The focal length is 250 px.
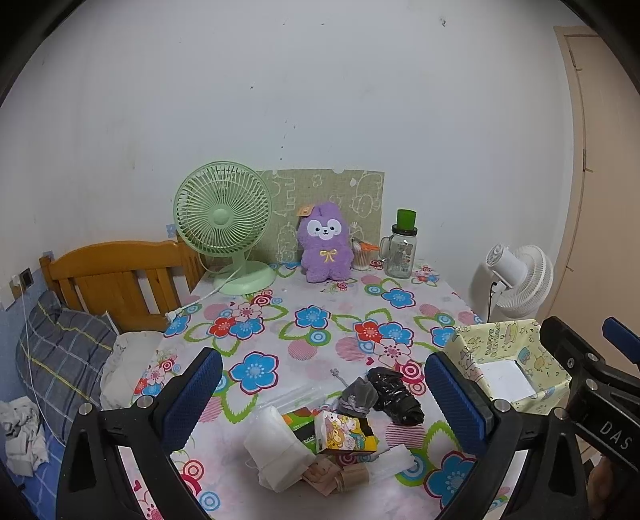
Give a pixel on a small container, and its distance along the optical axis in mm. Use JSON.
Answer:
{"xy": [364, 256], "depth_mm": 704}

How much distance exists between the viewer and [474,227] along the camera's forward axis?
0.782 meters

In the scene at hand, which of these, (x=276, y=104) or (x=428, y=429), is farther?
(x=276, y=104)

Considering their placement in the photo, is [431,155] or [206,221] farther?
[431,155]

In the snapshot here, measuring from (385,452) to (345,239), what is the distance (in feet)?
1.752

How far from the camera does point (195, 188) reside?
0.428 m

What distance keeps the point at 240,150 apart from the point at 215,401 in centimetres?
62.5

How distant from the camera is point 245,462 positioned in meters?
0.236

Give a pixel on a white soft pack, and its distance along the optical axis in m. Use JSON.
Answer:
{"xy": [276, 448], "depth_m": 0.224}

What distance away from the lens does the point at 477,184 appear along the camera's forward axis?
70.3 cm

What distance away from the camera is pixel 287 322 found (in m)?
0.502

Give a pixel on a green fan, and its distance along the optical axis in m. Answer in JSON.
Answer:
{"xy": [224, 224], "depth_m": 0.469}

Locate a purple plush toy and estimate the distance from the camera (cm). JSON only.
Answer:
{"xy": [325, 244], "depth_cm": 63.5}

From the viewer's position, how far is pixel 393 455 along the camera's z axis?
229mm

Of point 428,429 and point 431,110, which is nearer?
point 428,429

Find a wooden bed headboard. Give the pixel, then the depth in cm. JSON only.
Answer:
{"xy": [120, 276], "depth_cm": 67.6}

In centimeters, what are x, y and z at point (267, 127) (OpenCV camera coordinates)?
(-15.3, -42.6, 58.0)

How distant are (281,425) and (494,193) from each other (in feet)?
3.198

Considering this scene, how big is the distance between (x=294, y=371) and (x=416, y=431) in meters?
0.216

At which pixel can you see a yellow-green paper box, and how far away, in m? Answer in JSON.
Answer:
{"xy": [508, 364], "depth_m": 0.346}

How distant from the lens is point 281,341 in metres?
0.450

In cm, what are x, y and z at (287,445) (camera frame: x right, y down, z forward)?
(-3.8, 17.8, 21.9)

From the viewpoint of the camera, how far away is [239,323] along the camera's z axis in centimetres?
49.2
